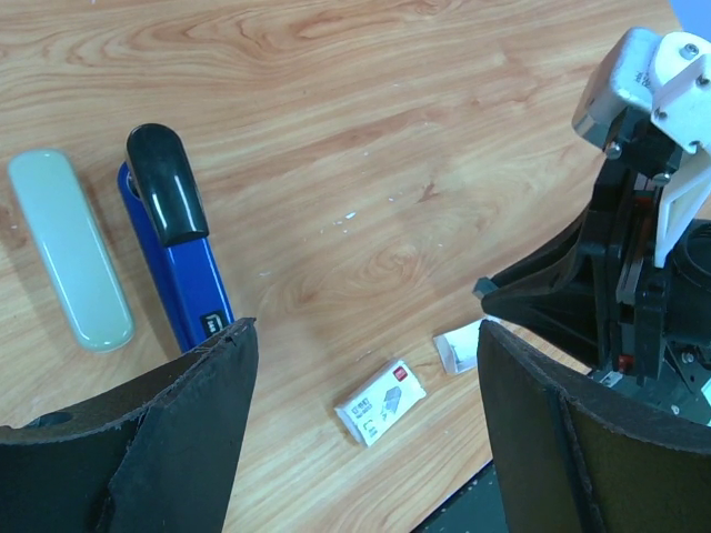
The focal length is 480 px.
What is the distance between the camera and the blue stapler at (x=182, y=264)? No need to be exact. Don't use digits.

ten inches

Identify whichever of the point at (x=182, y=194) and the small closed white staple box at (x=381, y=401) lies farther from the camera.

the small closed white staple box at (x=381, y=401)

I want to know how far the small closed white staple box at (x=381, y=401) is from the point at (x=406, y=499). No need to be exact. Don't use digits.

three inches

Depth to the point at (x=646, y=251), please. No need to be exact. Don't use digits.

seven inches

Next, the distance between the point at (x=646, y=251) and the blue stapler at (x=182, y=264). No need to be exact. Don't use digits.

eight inches

